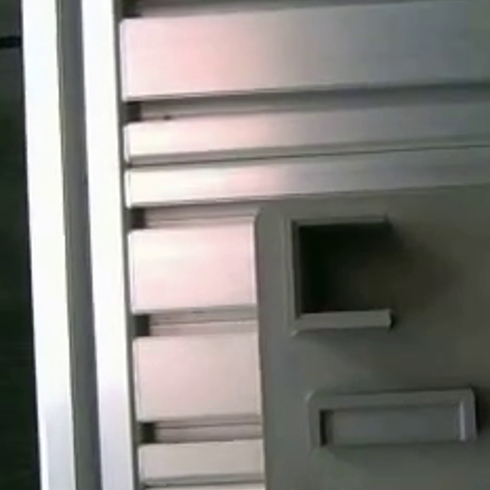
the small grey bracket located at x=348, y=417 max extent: 0.056 meters
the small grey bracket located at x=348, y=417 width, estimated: 0.019 meters
